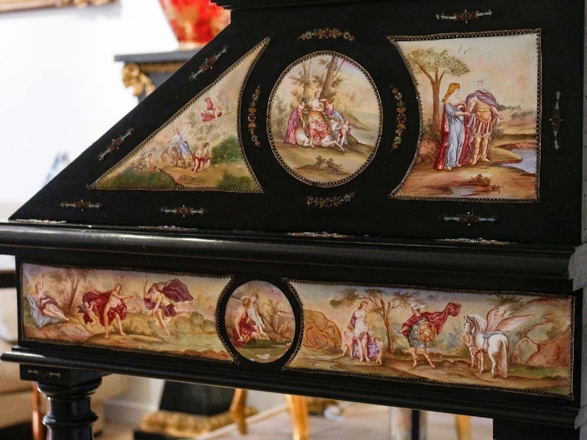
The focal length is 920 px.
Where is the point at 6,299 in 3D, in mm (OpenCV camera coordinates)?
(-1556, 431, 4953)

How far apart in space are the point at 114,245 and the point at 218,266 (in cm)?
27

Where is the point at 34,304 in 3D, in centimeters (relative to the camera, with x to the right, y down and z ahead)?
(-69, 22, 243)

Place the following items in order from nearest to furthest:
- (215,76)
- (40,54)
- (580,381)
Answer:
(580,381), (215,76), (40,54)

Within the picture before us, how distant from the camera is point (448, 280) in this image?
1.88 m

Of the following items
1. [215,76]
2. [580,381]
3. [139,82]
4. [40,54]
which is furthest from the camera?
[40,54]

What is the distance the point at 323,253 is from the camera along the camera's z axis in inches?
76.9

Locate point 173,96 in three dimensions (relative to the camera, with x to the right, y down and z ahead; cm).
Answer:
(-29, -30, 220)

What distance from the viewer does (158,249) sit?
7.09 ft

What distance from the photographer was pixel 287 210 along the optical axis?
207cm

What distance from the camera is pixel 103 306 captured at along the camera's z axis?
2.32 m

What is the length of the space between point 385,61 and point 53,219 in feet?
3.17

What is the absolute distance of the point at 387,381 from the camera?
197cm

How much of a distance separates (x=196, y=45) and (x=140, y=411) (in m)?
2.22

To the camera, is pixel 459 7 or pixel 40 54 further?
pixel 40 54

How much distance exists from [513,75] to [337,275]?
556 mm

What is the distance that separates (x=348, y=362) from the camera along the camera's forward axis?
6.60 feet

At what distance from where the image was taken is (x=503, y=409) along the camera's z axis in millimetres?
1848

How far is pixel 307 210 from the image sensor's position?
2.04 m

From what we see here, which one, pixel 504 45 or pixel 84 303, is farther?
pixel 84 303

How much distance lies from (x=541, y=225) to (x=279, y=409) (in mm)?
3338

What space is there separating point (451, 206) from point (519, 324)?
274mm

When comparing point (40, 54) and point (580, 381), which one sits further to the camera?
point (40, 54)
